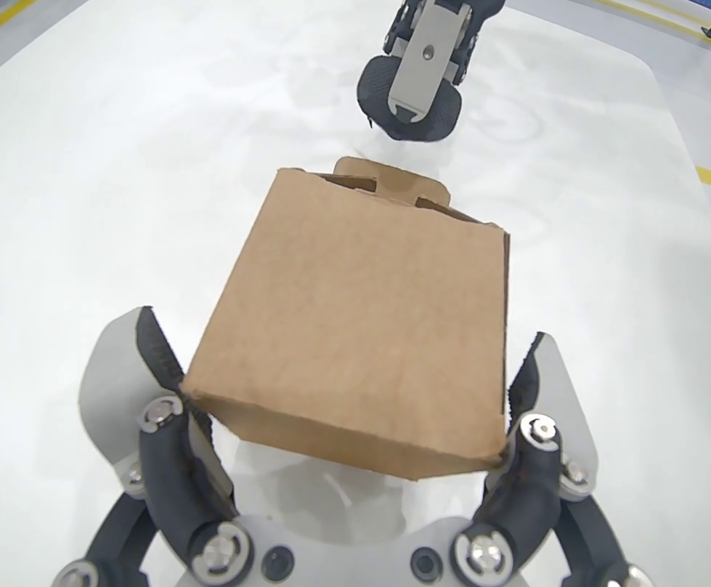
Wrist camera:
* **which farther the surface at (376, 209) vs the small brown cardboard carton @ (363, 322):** surface at (376, 209)
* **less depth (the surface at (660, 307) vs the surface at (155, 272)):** surface at (155, 272)
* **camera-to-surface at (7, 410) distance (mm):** 137
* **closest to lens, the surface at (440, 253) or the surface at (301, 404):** surface at (301, 404)
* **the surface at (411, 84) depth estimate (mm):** 169
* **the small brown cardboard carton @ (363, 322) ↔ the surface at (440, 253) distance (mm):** 37
